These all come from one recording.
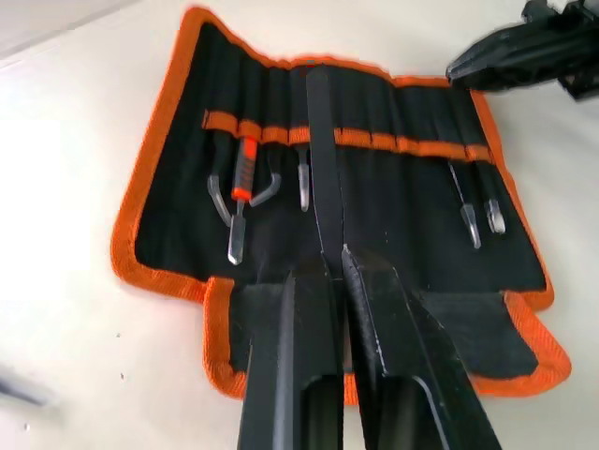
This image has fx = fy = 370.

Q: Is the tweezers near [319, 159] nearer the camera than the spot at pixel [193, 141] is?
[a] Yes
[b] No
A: [a]
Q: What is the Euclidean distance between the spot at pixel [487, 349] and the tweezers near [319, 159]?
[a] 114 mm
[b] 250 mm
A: [a]
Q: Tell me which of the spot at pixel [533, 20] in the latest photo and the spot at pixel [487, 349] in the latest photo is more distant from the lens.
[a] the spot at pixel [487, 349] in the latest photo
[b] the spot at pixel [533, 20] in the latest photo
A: [b]
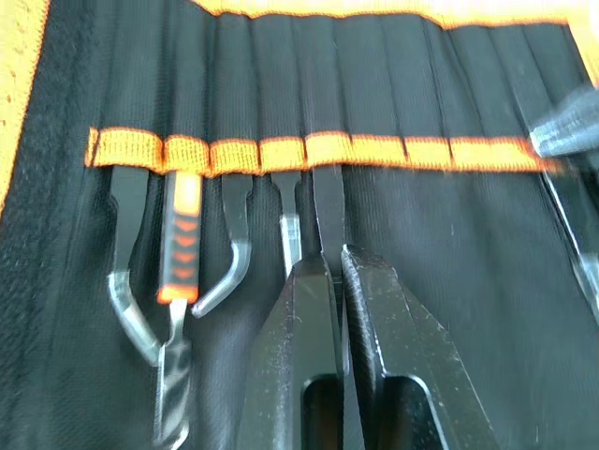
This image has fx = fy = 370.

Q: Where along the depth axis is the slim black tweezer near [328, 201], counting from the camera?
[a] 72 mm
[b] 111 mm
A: [b]
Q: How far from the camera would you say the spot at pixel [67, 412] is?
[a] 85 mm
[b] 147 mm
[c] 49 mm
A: [a]
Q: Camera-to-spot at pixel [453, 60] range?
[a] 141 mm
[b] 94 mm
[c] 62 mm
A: [a]
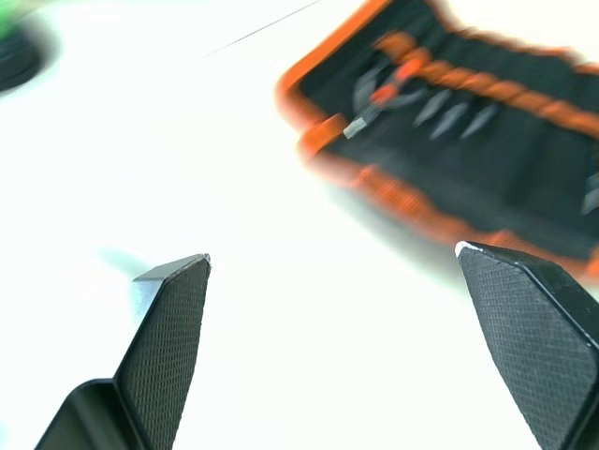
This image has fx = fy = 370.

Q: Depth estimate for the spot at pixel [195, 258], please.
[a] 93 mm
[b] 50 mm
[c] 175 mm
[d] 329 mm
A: [a]
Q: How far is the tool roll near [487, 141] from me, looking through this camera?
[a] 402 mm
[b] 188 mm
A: [b]
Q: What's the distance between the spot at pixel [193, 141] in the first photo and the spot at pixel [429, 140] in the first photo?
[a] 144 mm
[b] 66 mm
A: [a]
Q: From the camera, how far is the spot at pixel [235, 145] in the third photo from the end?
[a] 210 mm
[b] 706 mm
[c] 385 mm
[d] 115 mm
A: [a]
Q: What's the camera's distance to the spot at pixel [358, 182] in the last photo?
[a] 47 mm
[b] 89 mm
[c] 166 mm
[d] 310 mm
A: [c]
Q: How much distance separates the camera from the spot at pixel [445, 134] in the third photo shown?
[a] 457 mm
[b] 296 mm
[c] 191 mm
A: [c]
